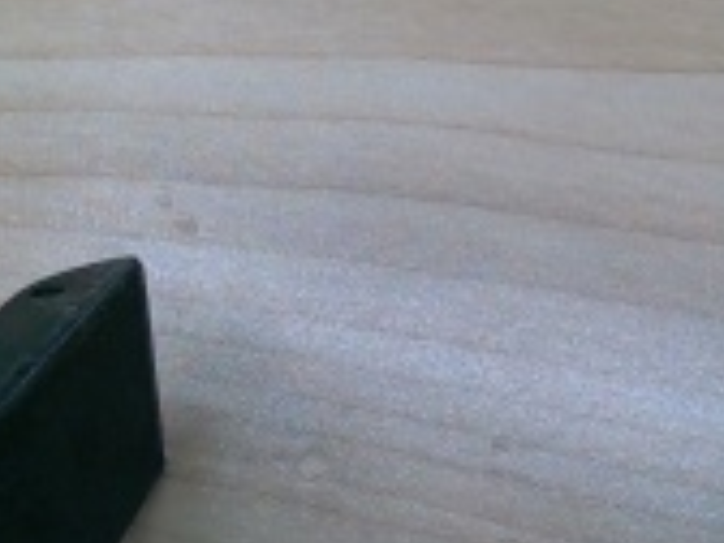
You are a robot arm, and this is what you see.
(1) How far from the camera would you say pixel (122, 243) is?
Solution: Measured from the camera, pixel (122, 243) is 114 mm away.
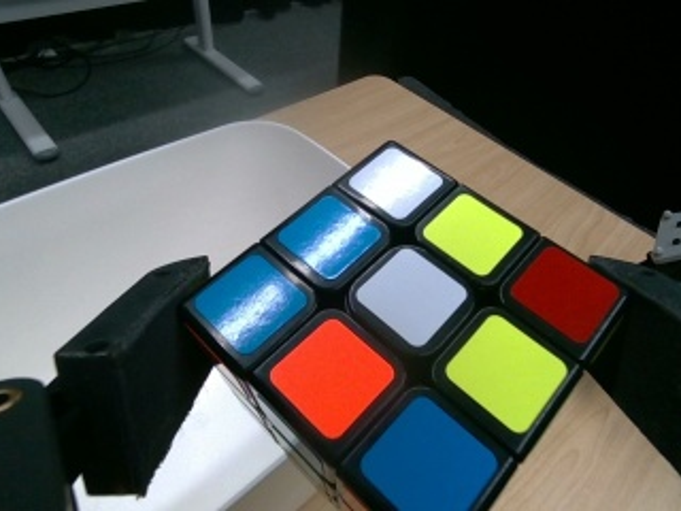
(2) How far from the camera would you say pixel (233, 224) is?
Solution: Measured from the camera, pixel (233, 224) is 331 mm away.
